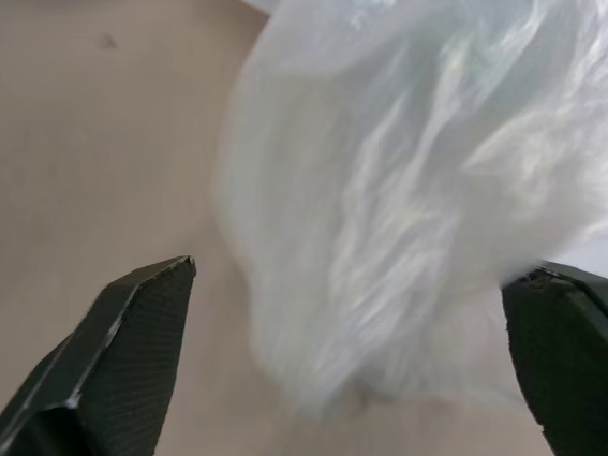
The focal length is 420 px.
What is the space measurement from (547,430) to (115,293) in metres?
0.09

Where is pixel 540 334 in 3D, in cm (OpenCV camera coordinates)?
(4.7, 2.1, 8.3)

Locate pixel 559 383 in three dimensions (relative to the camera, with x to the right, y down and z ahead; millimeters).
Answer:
(47, 29, 77)

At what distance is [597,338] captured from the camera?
6.7 cm

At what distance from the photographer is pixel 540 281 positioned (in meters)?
0.08

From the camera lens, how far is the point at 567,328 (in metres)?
0.07

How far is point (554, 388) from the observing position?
78mm

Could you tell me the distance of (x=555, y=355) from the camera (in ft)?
0.26

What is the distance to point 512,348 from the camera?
0.09 m

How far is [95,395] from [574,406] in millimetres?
79

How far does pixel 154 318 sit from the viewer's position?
0.08 metres

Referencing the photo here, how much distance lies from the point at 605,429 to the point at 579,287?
0.02m

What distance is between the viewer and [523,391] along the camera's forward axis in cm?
8.8

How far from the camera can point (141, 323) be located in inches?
2.88

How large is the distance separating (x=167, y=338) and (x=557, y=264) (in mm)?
81

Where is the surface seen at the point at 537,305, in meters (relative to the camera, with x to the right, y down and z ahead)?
(0.047, 0.015, 0.084)
